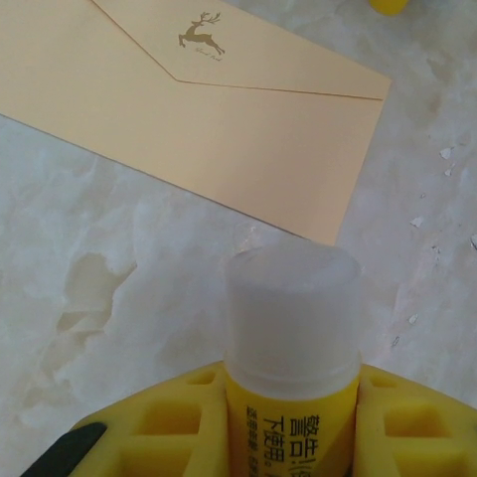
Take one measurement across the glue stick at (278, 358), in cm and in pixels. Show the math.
Real size ≈ 2.4 cm
Edge pixels: (225, 358), (360, 358)
Size in pixels = 360 − 225 = 135 px
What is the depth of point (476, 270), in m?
0.23
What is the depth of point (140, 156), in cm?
20.0
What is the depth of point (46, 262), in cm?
18.6
